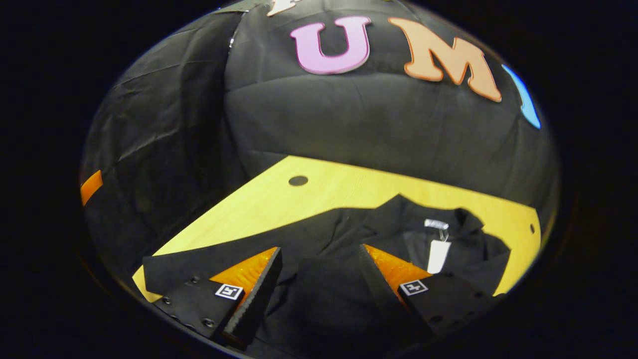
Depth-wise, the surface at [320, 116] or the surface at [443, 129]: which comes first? surface at [443, 129]
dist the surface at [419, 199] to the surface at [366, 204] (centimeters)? 14.5
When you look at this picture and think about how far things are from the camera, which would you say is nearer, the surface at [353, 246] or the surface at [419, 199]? surface at [353, 246]
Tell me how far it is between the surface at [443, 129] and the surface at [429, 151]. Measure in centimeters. 9.3
